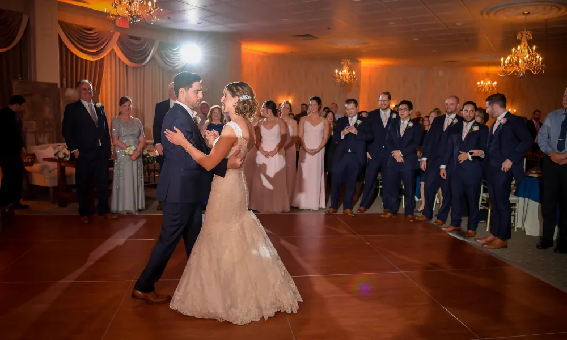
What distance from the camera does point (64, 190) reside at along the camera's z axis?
7.21m

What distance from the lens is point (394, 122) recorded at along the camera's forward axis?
21.5 feet

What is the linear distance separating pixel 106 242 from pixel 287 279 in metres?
2.67

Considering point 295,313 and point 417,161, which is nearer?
point 295,313

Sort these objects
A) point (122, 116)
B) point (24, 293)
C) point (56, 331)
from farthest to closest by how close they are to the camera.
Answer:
point (122, 116), point (24, 293), point (56, 331)

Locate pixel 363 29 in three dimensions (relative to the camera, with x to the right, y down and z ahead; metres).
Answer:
(1.91, -3.37, 10.95)

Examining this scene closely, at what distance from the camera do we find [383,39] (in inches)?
487

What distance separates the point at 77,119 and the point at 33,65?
12.1ft

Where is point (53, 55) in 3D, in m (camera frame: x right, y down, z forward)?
(-4.38, -2.17, 8.69)

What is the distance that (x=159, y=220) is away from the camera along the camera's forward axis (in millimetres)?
6242

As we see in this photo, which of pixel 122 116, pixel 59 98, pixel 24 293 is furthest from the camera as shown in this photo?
pixel 59 98

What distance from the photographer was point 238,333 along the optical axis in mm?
2959

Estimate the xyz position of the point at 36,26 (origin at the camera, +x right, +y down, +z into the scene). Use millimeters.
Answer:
(-4531, -2627, 8375)

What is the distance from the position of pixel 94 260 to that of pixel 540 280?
4.19 metres

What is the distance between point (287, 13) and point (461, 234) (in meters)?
5.91

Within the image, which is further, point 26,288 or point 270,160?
point 270,160

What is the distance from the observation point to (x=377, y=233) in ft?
18.9

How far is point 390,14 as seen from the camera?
30.4 feet

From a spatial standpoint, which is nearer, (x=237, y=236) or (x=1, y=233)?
(x=237, y=236)

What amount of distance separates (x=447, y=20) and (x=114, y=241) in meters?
8.16

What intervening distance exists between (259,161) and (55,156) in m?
3.28

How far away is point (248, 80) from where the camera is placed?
15.0 meters

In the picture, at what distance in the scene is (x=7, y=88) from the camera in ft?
26.6
